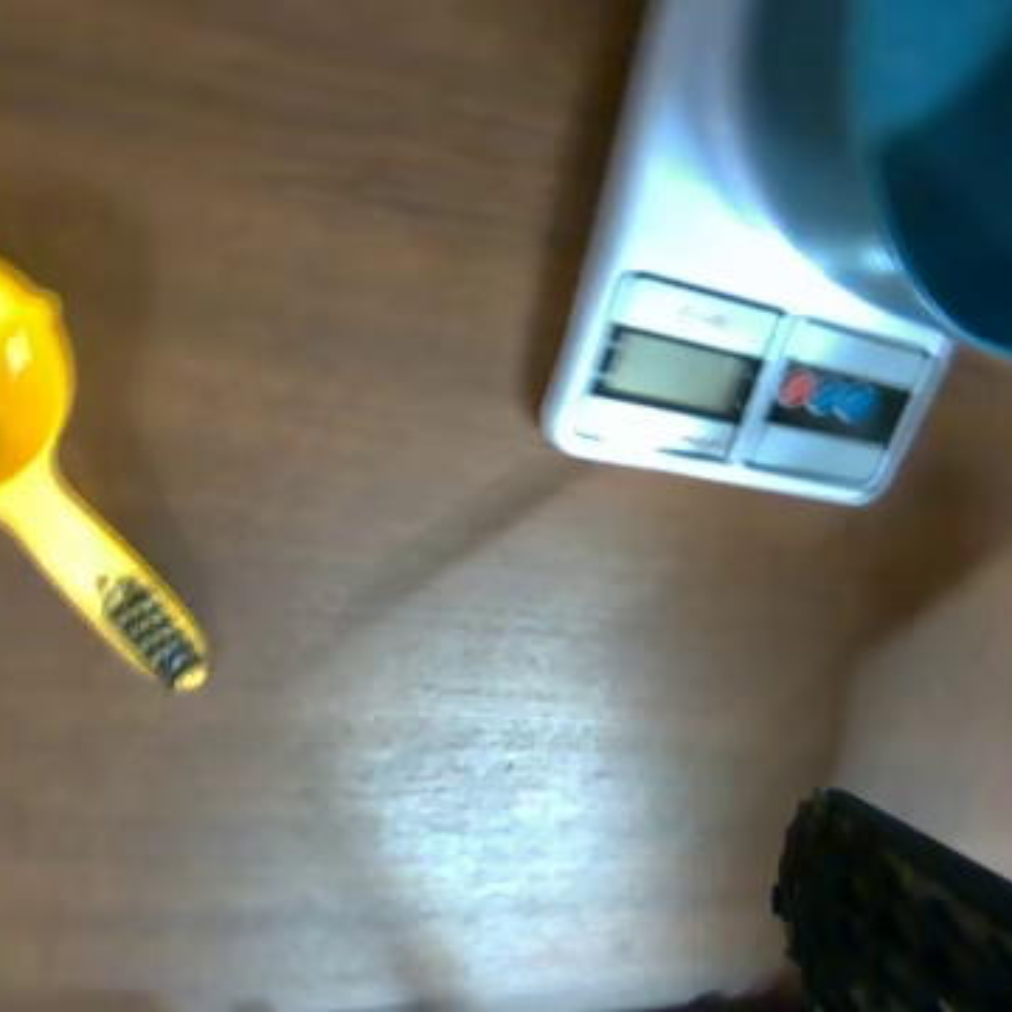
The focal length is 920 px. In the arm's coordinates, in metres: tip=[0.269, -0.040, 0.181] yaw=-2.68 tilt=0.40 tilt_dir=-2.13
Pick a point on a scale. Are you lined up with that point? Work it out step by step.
Scale: pixel (740, 378)
Spot straight below the gripper: (154, 466)
Error right in the image ≈ 0.197 m
Error up in the image ≈ 0.023 m
Image right, in the arm's axes = (cos(yaw), sin(yaw)) = (cos(-2.68), sin(-2.68)) = (-0.895, -0.445)
Image up, in the arm's axes = (-sin(yaw), cos(yaw)) = (0.445, -0.895)
Move = error right × image right + error up × image up = 0.197 × (-0.895, -0.445) + 0.023 × (0.445, -0.895) = (-0.166, -0.108) m
Target = tip + move = (0.269, -0.040) + (-0.166, -0.108) = (0.103, -0.148) m
Length of the move = √((-0.166)² + (-0.108)²) = 0.198 m
Lined up (within 0.02 m)? 0.198 ≥ 0.02, so no
